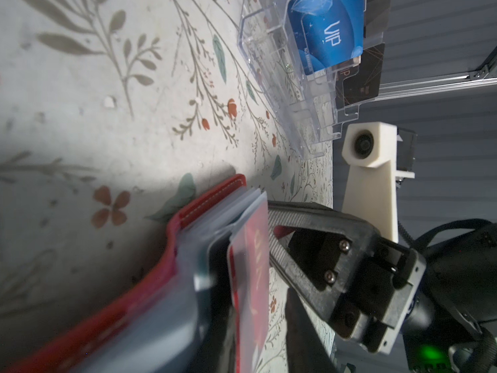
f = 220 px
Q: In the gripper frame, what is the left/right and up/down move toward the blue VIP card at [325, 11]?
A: right 4.9cm, up 11.4cm
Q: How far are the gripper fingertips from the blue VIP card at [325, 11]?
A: 18.6cm
